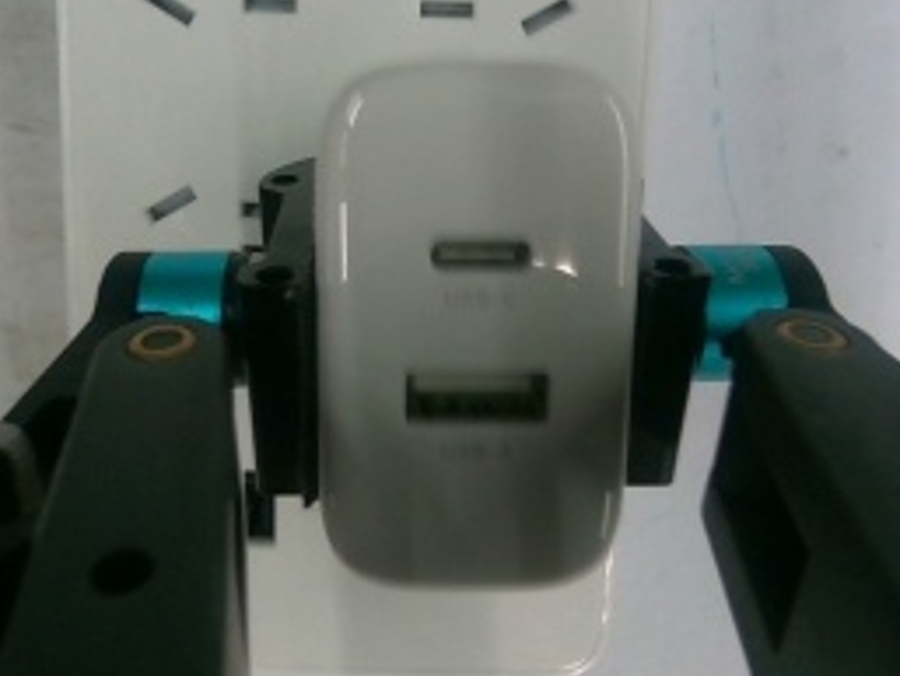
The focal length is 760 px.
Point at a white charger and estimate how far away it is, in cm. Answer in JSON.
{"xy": [478, 183], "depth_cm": 8.3}
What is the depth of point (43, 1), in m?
0.135
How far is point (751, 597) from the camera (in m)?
0.071
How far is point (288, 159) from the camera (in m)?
0.110
